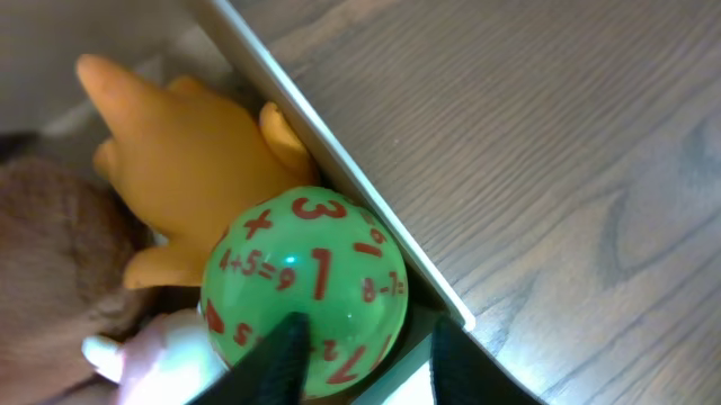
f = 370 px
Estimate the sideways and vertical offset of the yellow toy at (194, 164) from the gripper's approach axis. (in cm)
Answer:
6.3 to the left, then 2.4 up
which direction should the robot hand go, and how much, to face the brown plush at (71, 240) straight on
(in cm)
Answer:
10.0 to the left, then 0.5 up
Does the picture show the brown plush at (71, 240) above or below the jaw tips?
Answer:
above
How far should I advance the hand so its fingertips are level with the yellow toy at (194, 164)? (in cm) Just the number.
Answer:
5.9
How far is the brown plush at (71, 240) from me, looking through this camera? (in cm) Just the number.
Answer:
12.5
